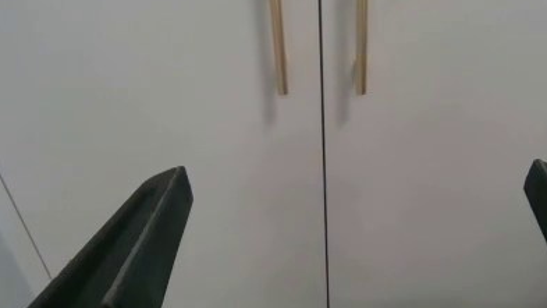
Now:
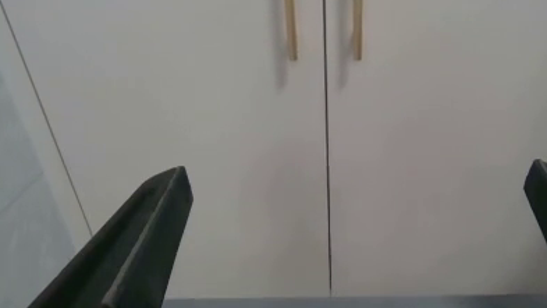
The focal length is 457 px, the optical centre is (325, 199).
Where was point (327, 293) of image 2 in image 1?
out of view
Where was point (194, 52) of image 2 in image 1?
[163, 83]
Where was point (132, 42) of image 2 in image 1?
[89, 71]
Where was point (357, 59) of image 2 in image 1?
[360, 93]
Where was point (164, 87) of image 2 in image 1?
[130, 123]
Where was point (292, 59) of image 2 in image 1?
[282, 90]
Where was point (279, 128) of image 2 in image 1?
[267, 170]
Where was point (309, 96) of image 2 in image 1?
[303, 134]
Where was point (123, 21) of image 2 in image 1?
[75, 47]
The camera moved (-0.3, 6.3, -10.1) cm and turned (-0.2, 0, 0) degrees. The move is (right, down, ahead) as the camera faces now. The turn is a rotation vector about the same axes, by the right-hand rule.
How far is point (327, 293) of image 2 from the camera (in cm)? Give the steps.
Match in image 1: out of view, so can't triangulate
Estimated depth ≈ 85.8 cm
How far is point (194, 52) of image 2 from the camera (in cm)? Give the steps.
Match in image 1: (163, 83)
Lens distortion: small
Corrected for the turn = (163, 83) rotated by (0.2, 0, 0) degrees = (163, 81)
Parallax in x = 163 - 194 = -31 px
Pixels from centre = 163 - 325 = -162 px
Depth = (focal length * move right - pixels from centre * move ahead) / parallax = (457 * (-0.3) - (-162) * (-10.1)) / (-31) = (-137.1 - 1636.2) / (-31) = -1773.3 / (-31) = 57.2 cm
